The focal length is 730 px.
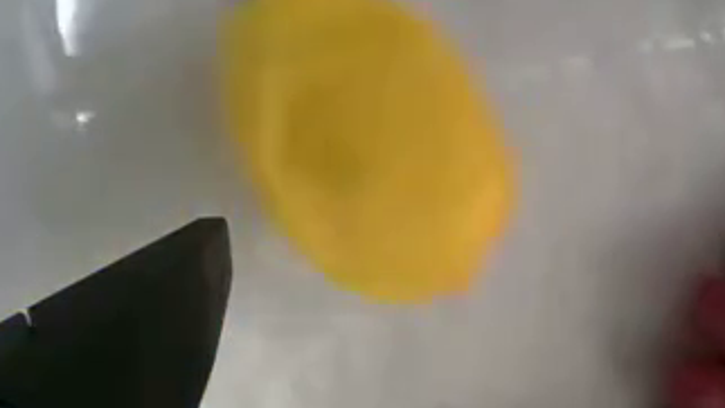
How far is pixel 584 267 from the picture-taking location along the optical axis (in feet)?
0.608

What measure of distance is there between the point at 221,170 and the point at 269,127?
0.041 metres

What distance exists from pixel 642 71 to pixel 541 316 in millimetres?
68

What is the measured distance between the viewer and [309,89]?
12.6 centimetres

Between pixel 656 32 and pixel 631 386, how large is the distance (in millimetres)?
93

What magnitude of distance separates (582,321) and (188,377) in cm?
11.9

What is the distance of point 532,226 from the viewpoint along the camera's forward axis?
180mm

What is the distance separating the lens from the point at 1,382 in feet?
0.219

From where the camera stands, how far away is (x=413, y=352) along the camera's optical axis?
177 mm

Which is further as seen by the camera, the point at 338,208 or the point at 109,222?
the point at 109,222

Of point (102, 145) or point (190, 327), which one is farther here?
point (102, 145)

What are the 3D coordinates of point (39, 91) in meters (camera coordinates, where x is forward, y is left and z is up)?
(0.151, 0.064, 0.023)

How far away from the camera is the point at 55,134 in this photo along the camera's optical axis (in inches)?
6.01

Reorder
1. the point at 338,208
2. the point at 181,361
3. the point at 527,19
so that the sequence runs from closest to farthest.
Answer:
1. the point at 181,361
2. the point at 338,208
3. the point at 527,19

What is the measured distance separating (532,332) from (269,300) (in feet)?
0.215

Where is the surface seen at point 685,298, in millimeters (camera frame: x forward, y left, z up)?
(194, -87, -25)

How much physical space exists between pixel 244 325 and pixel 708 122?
5.08 inches

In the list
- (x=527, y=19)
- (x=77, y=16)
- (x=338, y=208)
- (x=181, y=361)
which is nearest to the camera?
(x=181, y=361)

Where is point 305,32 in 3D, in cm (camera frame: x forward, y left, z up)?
(12.4, 0.9, 2.9)

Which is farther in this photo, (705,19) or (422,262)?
(705,19)

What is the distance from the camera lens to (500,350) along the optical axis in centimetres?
18.2

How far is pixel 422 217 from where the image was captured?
12.7 cm

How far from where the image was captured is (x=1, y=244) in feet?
0.503
